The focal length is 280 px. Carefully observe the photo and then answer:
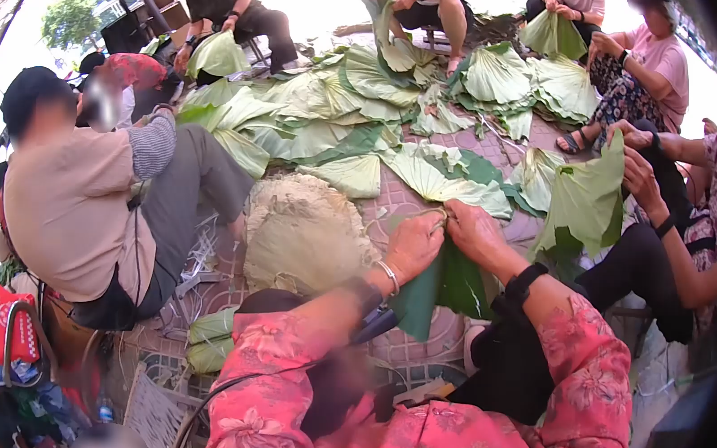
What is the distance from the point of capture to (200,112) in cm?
73.8

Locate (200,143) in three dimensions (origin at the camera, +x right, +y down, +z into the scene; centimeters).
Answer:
(-38.9, -20.1, 58.6)

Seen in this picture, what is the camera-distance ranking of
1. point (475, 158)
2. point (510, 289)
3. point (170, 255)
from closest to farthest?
point (510, 289)
point (170, 255)
point (475, 158)

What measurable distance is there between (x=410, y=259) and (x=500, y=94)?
99.7 cm

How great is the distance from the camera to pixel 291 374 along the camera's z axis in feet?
0.94

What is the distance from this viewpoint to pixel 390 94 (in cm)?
100.0

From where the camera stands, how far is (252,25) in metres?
1.16

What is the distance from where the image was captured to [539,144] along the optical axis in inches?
35.65

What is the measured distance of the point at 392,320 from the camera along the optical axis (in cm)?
37.0

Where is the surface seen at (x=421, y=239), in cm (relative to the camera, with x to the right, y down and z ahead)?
(8.5, 2.1, 36.7)

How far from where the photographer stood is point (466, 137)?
983mm

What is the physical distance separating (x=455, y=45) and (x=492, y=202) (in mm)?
798

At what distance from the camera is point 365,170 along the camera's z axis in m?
0.95

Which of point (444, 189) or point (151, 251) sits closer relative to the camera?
point (151, 251)

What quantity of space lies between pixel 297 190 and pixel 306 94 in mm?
468

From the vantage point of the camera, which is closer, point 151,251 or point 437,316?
point 151,251

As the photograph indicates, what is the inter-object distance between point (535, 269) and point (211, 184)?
75.1 cm

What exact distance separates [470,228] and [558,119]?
0.95m

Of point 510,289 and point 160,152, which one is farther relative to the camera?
point 160,152

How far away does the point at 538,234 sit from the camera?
2.134 ft

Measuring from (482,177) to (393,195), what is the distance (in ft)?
1.05

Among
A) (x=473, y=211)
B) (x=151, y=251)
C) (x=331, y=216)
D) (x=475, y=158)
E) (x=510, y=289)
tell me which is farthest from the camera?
(x=475, y=158)

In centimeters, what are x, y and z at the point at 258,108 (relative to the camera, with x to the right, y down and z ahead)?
(-34.6, -41.1, 87.0)
